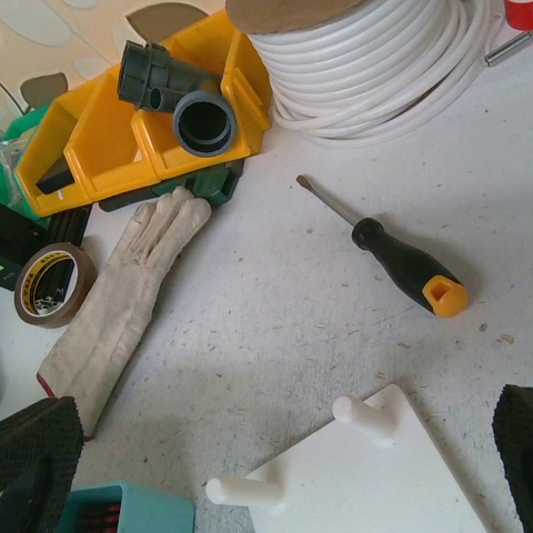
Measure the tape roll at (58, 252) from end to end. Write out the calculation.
Physical size ≈ 9.8 cm
Edge pixels: (31, 324), (75, 247)
Size in the image = √((75 − 31)² + (324 − 247)²) = 89 px
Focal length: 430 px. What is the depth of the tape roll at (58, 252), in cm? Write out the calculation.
Depth = focal length × physical size ÷ size in the image = 430 × 9.8 ÷ 89 = 47.3 cm
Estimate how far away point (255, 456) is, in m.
0.297
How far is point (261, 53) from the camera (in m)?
0.356
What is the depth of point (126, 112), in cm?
57.6
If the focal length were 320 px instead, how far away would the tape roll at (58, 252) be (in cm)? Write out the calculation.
Depth = focal length × physical size ÷ size in the image = 320 × 9.8 ÷ 89 = 35.2 cm
